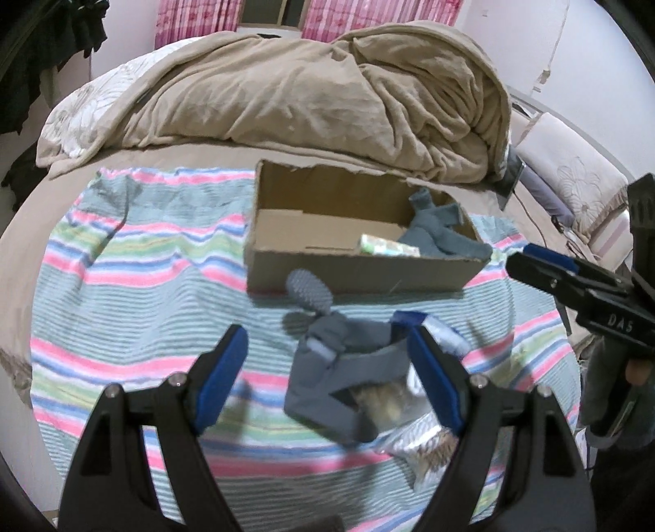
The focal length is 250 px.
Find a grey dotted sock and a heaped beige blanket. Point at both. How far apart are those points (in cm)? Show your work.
Grey dotted sock: at (309, 290), depth ≈ 17.7 cm
Heaped beige blanket: at (328, 94), depth ≈ 40.2 cm
Gap across the image ≈ 34.5 cm
Depth gap = 40.2 − 17.7 = 22.5 cm
Total distance = √(gap across the image² + depth gap²) = √(34.5² + 22.5²) = 41.2 cm
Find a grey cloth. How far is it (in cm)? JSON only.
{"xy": [442, 233], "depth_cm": 27.2}
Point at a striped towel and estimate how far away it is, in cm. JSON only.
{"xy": [135, 286], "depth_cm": 20.1}
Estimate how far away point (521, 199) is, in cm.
76.3
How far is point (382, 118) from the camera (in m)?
0.44
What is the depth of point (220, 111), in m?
0.37
